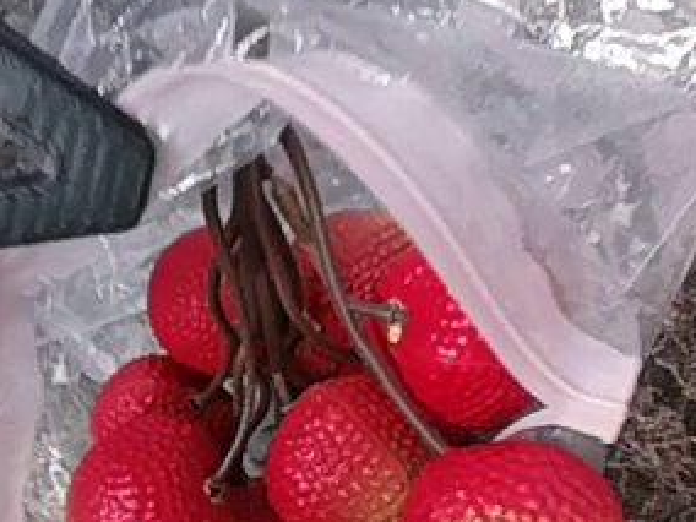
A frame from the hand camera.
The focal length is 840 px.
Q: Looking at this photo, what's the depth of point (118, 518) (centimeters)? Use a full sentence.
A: Looking through the camera, point (118, 518) is about 15.5 centimetres away.
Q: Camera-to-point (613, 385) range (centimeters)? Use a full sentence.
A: By my estimate, point (613, 385) is 13.0 centimetres from the camera.
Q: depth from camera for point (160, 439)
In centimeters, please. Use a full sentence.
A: The depth of point (160, 439) is 16.6 centimetres.
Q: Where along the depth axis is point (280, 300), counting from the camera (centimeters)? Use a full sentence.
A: Looking through the camera, point (280, 300) is about 15.9 centimetres away.
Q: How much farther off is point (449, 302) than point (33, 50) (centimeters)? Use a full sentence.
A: From the viewpoint, point (449, 302) is farther than point (33, 50) by approximately 2.4 centimetres.
